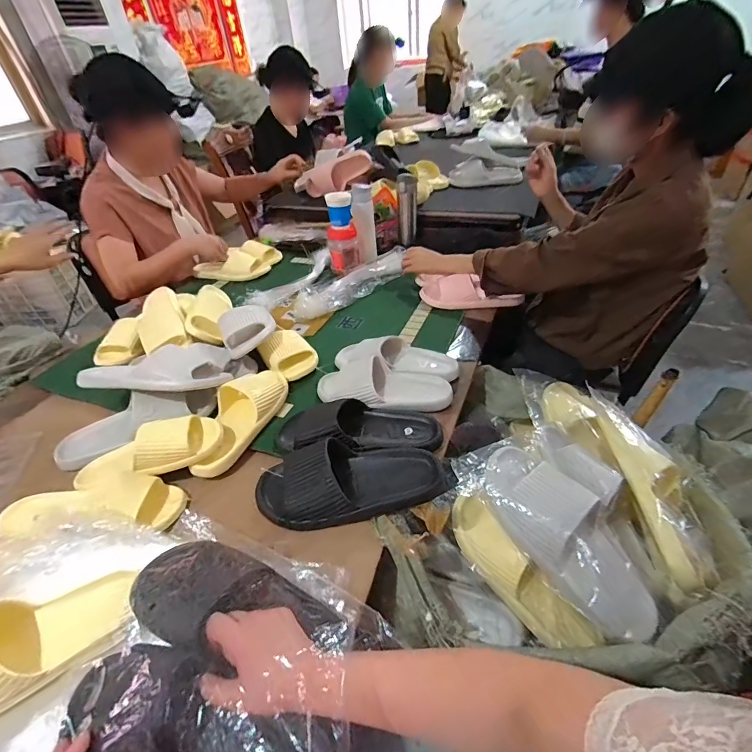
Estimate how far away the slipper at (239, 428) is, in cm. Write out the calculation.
Edges: (280, 372), (191, 475)
True size across the view ≈ 24.7 cm
Apparent size = √((280 − 191)² + (475 − 372)²) = 136 px
Focal length ≈ 400 px
Distance from the camera = focal length × true size ÷ apparent size = 400 × 24.7 ÷ 136 = 72.6 cm
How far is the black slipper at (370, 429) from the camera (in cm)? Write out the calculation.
Edges: (280, 430), (441, 429)
True size across the view ≈ 26.9 cm
Apparent size = √((441 − 280)² + (430 − 429)²) = 161 px
Distance from the camera = focal length × true size ÷ apparent size = 400 × 26.9 ÷ 161 = 66.8 cm
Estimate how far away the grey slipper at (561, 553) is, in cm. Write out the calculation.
Edges: (494, 451), (656, 633)
True size across the view ≈ 32.2 cm
Apparent size = √((656 − 494)² + (633 − 451)²) = 244 px
Distance from the camera = focal length × true size ÷ apparent size = 400 × 32.2 ÷ 244 = 52.8 cm
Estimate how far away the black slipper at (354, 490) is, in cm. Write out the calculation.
Edges: (255, 502), (445, 464)
True size across the view ≈ 28.8 cm
Apparent size = √((445 − 255)² + (502 − 464)²) = 194 px
Distance from the camera = focal length × true size ÷ apparent size = 400 × 28.8 ÷ 194 = 59.4 cm
